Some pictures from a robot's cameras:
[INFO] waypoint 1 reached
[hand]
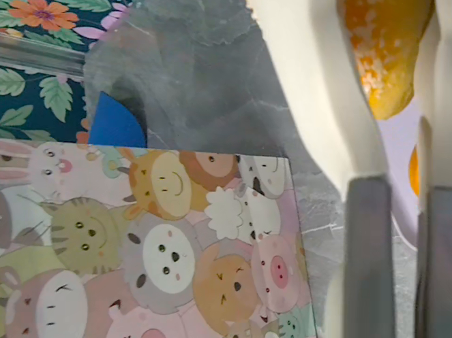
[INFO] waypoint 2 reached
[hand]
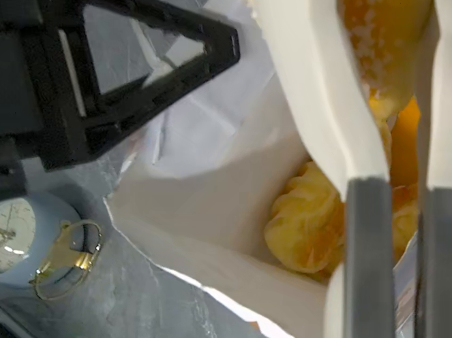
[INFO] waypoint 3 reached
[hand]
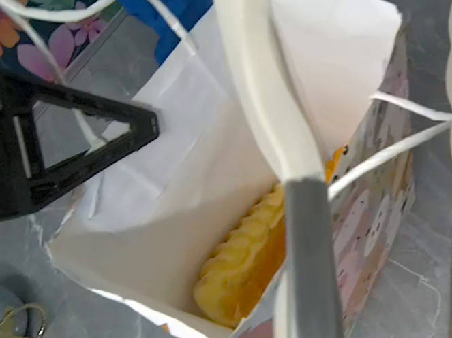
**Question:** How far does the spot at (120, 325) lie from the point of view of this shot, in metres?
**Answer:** 0.551 m

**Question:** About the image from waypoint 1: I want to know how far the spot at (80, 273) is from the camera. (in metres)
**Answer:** 0.348 m

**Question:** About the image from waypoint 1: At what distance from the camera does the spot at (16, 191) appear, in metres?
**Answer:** 0.350 m

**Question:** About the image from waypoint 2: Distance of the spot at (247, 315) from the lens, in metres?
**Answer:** 0.175 m

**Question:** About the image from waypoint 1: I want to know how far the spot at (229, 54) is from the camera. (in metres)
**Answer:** 0.591 m

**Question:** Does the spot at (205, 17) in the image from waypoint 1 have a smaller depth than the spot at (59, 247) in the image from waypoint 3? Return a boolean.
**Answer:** False

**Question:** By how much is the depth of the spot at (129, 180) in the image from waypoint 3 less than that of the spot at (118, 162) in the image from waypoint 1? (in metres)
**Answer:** 0.082 m

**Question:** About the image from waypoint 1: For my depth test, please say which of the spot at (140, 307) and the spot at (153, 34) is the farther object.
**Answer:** The spot at (153, 34)

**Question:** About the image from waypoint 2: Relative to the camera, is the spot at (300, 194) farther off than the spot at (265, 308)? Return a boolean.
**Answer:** True

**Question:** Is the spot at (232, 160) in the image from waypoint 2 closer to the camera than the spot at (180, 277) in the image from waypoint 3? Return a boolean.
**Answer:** True

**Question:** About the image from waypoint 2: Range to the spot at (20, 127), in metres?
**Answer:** 0.176 m

